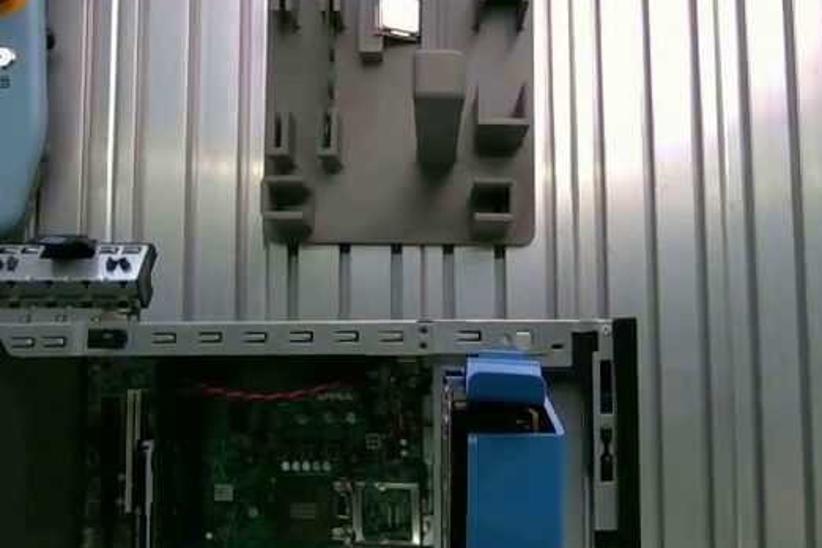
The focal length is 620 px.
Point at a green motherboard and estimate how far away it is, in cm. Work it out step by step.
Pixel: (259, 490)
Opposite edges: (85, 521), (430, 519)
Apparent span = sqrt((430 - 85)^2 + (521 - 519)^2) = 345 px
Physical span ≈ 24.7 cm
Distance from the camera = focal length * physical span / apparent span = 620 * 24.7 / 345 = 44.4 cm
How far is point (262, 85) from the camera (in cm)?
48.2
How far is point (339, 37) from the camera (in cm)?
47.7
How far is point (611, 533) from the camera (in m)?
0.31
